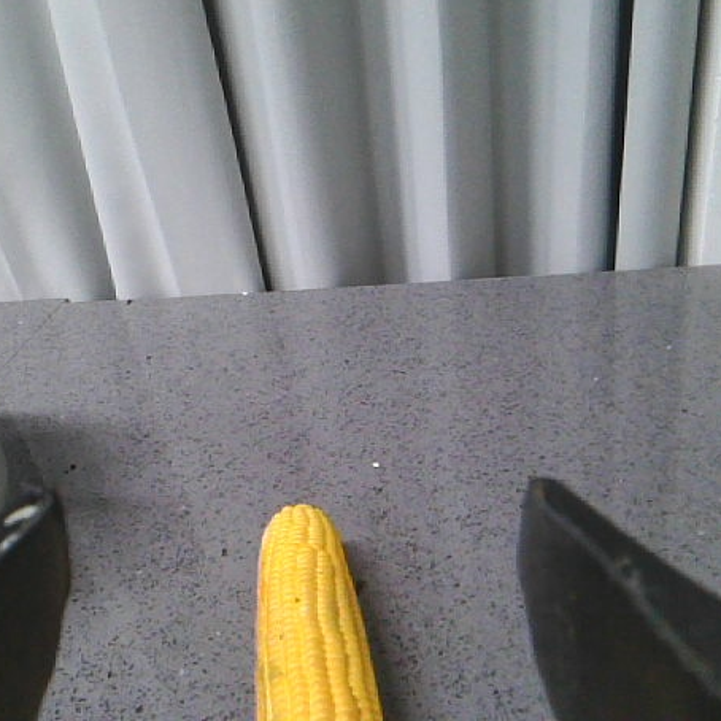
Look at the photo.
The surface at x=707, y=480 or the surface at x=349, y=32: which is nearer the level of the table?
The surface at x=707, y=480 is lower.
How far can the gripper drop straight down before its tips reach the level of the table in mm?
The drop is 227 millimeters.
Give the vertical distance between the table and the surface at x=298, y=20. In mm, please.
Its height is 226 millimeters.
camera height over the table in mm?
The camera is at 310 millimeters.
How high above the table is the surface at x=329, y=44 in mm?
Its height is 203 millimeters.
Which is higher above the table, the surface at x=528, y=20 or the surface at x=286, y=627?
It's the surface at x=528, y=20.
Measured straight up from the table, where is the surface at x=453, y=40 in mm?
Its height is 194 millimeters.
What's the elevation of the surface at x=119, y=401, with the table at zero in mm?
It's 0 millimeters up.
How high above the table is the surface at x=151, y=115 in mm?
Its height is 172 millimeters.
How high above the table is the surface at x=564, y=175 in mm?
Its height is 76 millimeters.
